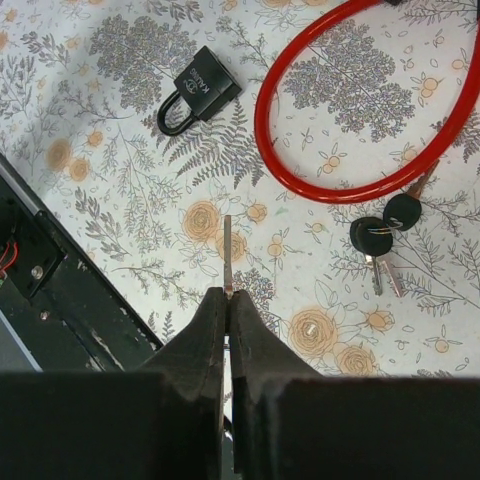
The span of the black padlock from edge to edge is 0.051 meters.
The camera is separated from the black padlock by 0.404 meters.
